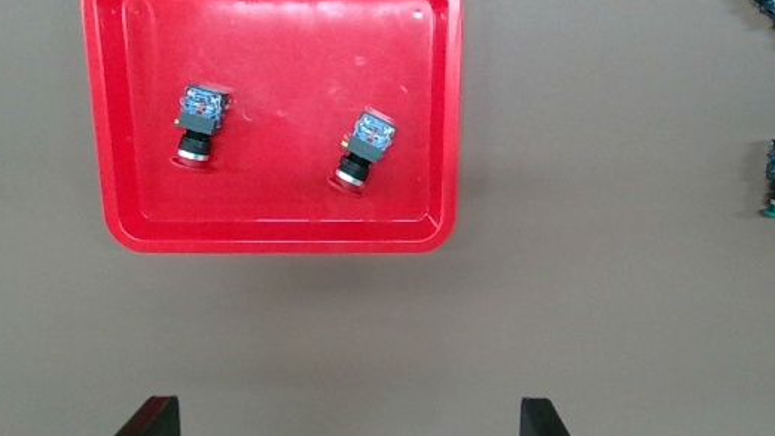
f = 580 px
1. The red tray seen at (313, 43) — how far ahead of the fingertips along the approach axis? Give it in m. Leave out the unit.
0.388
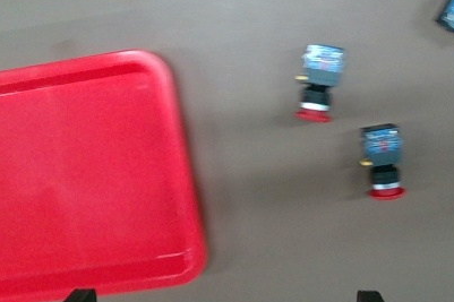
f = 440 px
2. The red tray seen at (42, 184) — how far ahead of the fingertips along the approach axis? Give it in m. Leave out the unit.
0.332
